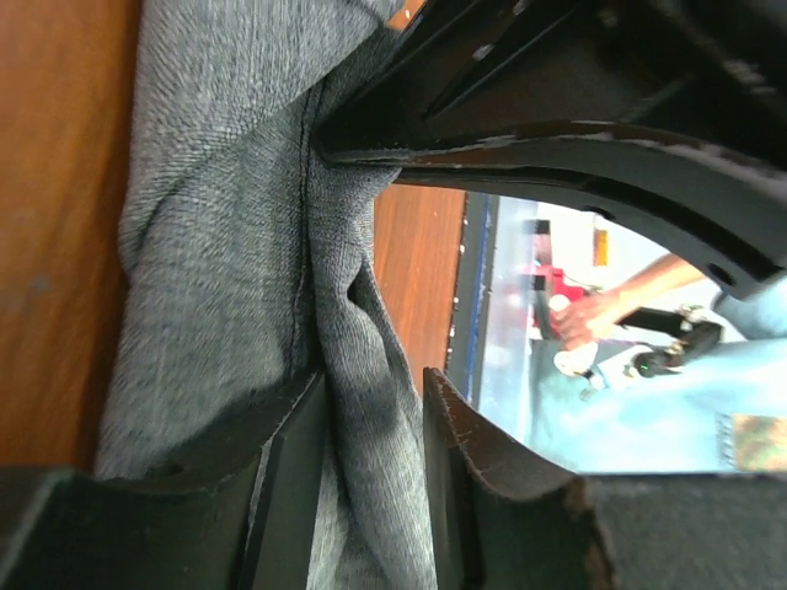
Are my fingertips within 5.1 in of the cloth @ column 247, row 245? Answer yes or no. -> Yes
